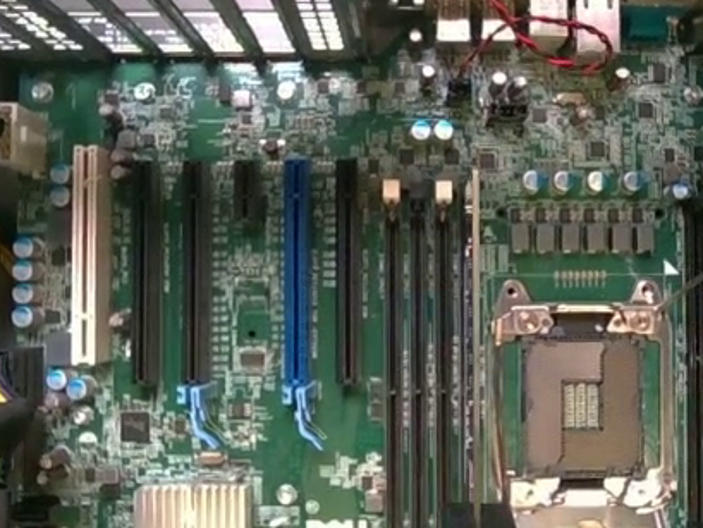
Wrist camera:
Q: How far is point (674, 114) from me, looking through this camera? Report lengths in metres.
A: 0.273 metres
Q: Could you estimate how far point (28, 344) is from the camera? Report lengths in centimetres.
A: 28.9 centimetres
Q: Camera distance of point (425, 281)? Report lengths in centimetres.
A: 27.7 centimetres
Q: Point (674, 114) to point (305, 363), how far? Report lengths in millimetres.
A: 186 millimetres
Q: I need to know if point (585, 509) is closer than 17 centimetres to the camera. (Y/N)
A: N
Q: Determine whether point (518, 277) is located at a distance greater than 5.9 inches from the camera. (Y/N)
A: Y
